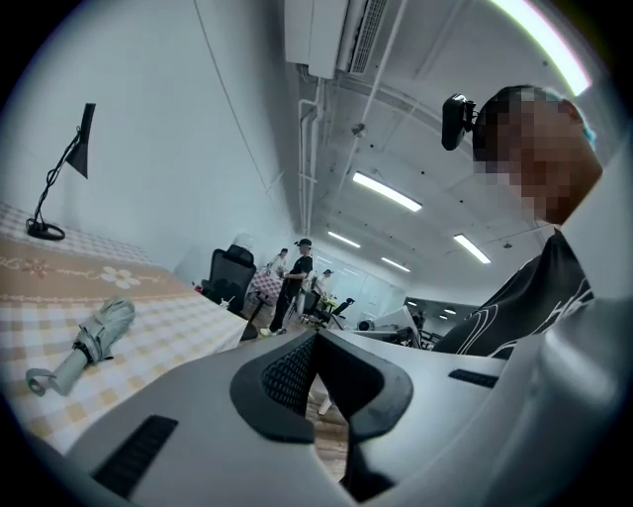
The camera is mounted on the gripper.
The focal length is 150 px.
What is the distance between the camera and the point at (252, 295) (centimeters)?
318.9 centimeters.
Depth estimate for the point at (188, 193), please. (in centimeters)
103.5 centimeters.
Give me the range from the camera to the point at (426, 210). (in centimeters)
303.3 centimeters.
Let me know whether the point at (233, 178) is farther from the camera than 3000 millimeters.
No.
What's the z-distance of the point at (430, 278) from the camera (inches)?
193.5 inches.
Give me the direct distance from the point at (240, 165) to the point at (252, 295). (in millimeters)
2647 millimeters.
